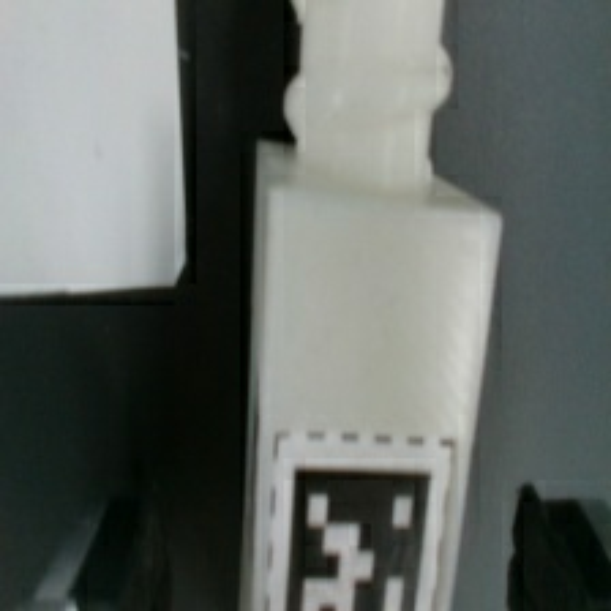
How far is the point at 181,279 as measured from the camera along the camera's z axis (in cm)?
8.2

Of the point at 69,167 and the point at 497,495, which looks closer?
the point at 69,167

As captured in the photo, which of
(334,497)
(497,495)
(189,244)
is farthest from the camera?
(497,495)

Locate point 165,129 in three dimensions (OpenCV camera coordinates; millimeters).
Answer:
(-26, -17, 76)

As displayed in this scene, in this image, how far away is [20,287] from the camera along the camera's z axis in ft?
0.25

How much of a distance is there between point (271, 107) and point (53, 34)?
36 mm

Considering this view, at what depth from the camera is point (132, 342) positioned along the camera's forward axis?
0.270 feet

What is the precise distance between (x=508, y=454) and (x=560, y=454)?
0.045 ft

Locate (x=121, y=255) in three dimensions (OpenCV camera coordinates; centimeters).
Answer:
(-3.4, -0.5, 7.9)

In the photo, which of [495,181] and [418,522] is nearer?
[418,522]

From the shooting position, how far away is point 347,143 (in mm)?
55

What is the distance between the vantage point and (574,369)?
0.326 feet

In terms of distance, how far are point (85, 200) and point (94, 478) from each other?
31 millimetres

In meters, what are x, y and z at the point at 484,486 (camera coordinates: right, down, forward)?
(0.041, 0.025, 0.101)

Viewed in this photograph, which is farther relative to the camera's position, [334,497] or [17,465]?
[17,465]

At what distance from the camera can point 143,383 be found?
8.4 centimetres

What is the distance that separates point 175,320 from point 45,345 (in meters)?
0.02

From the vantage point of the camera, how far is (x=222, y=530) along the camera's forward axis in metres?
0.09

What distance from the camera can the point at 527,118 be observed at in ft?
0.29

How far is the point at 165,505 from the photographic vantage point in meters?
0.09

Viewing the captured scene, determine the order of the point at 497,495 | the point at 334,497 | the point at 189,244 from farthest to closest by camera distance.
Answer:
the point at 497,495
the point at 189,244
the point at 334,497
